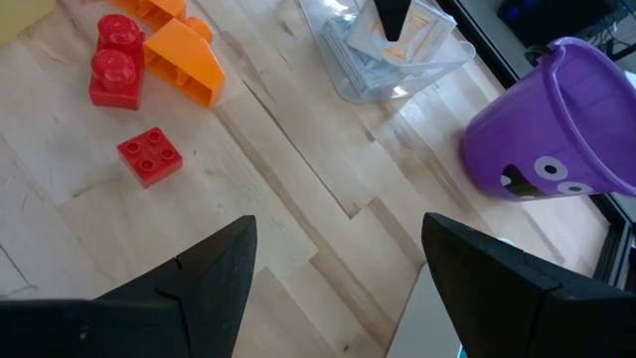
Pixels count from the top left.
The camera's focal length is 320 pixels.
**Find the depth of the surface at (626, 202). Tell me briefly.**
Approximately 19 inches.

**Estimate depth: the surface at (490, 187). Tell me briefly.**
Maybe 15 inches.

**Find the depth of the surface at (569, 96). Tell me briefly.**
It's about 15 inches away.

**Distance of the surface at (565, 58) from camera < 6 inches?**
No.

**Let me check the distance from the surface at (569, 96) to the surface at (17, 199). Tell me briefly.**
approx 21 inches

